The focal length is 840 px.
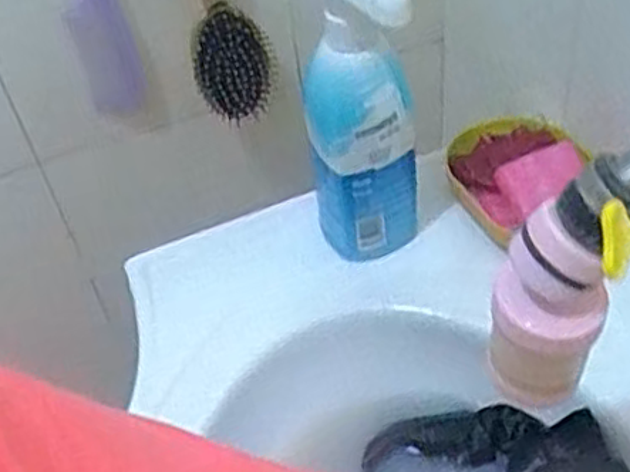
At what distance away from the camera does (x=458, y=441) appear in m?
0.571

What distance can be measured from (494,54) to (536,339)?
0.564m

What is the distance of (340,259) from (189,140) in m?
0.243

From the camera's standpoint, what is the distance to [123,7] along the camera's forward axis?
709 mm

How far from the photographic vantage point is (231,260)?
2.054ft

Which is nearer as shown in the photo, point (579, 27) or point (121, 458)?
point (121, 458)

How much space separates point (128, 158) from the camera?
773 millimetres

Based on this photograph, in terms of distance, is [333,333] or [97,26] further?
[97,26]

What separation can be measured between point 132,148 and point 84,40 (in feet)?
0.366

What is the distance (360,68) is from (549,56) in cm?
39.3

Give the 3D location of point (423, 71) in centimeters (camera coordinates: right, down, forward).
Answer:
(11.0, -16.6, 84.4)

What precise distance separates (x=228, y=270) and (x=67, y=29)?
245 mm

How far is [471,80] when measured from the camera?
0.853 m

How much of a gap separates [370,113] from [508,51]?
1.226ft

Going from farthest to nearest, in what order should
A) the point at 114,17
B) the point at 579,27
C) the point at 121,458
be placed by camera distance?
the point at 579,27 > the point at 114,17 > the point at 121,458

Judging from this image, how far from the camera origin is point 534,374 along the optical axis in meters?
0.338

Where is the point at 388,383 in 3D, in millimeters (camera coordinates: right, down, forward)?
(52, 103, 599)

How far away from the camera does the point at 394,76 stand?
50.3 centimetres

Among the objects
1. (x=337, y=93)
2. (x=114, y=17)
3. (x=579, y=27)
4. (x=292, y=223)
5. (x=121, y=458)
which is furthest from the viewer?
(x=579, y=27)

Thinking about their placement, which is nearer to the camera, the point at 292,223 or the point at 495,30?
the point at 292,223

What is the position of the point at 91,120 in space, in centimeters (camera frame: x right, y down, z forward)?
(-19.7, -10.2, 74.7)

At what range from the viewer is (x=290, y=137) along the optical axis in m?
0.804

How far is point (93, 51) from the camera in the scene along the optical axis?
0.711 metres
